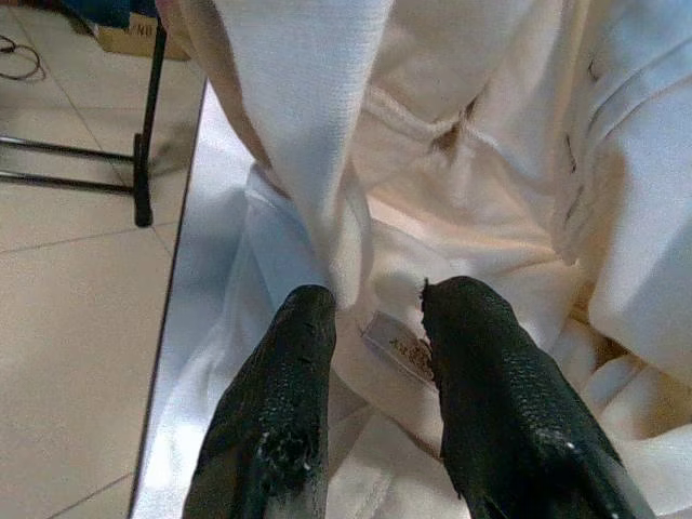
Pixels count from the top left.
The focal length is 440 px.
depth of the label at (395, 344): 0.124 m
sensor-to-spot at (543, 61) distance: 0.111 m
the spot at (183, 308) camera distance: 0.164 m
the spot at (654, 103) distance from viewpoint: 0.090 m
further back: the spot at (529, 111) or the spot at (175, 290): the spot at (175, 290)
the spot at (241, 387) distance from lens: 0.068 m
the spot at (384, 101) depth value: 0.119 m
